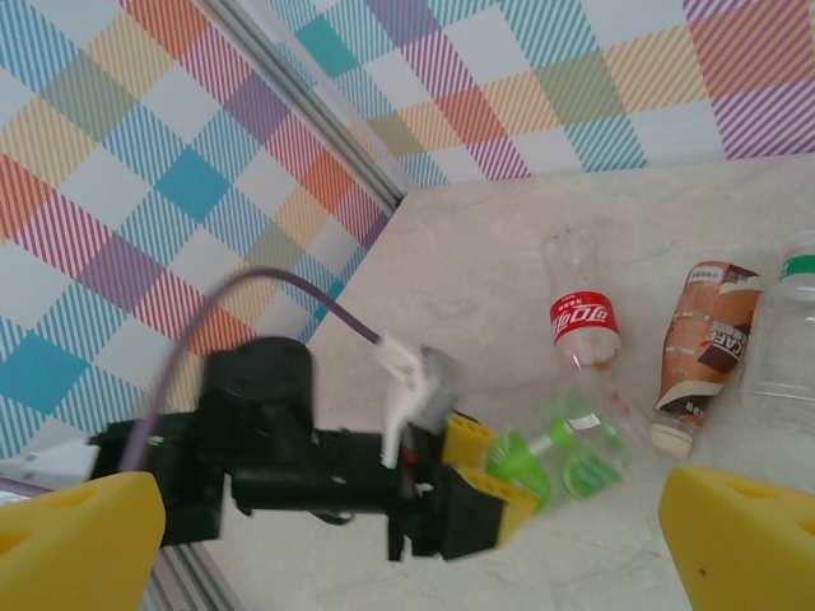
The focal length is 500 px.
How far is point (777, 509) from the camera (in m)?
0.071
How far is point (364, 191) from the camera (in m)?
0.994
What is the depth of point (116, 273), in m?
0.726
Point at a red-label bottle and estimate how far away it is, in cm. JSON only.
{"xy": [583, 318], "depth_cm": 47.3}
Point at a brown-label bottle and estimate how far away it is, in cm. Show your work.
Pixel: (708, 344)
Endpoints: (674, 454), (728, 263)
Apparent size = sqrt((728 - 674)^2 + (454 - 263)^2) = 198 px
Real size ≈ 16.4 cm
Depth = focal length * real size / apparent size = 500 * 16.4 / 198 = 41.4 cm
